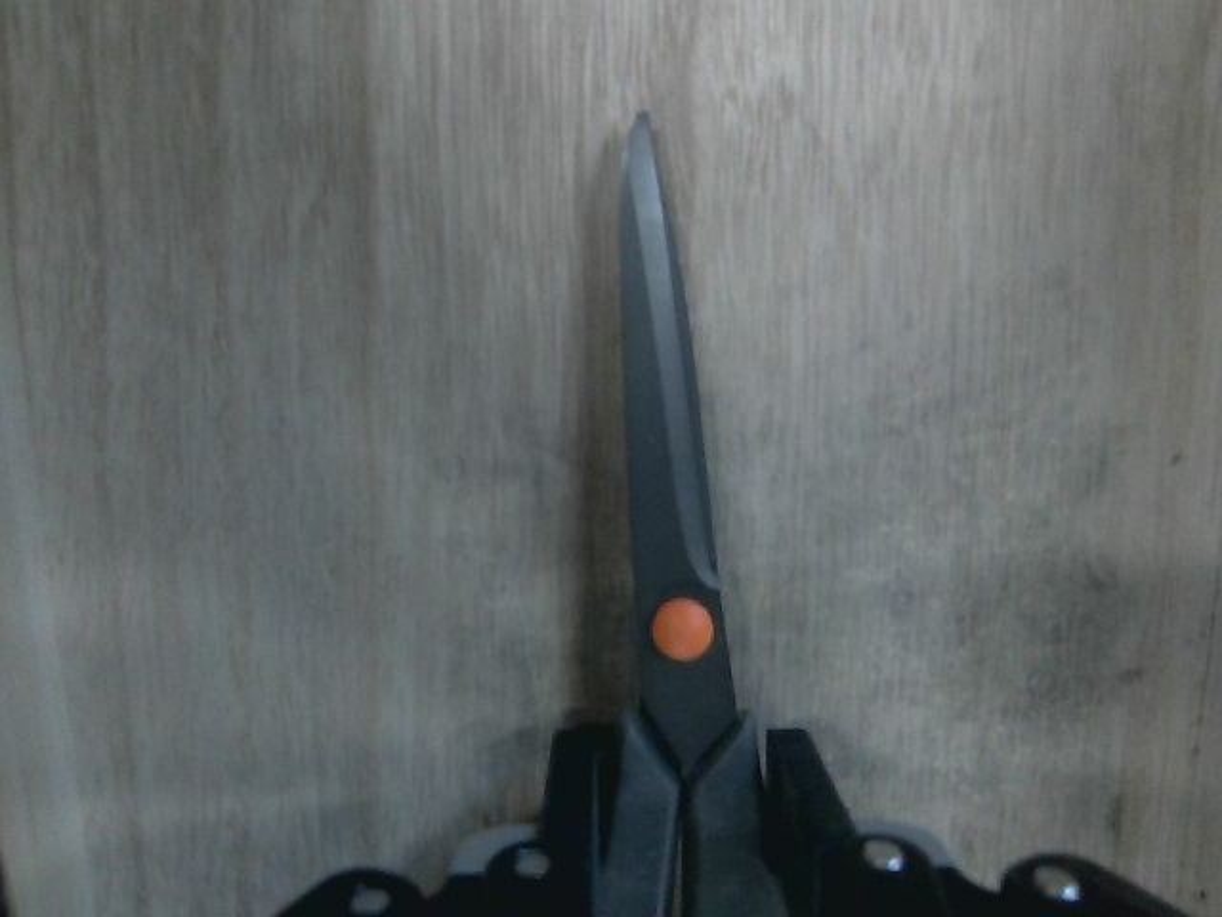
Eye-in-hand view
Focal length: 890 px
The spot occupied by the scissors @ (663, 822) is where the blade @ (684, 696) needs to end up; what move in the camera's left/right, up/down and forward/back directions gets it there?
left: 3mm, then down: 20mm, then back: 1mm
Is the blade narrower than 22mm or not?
yes
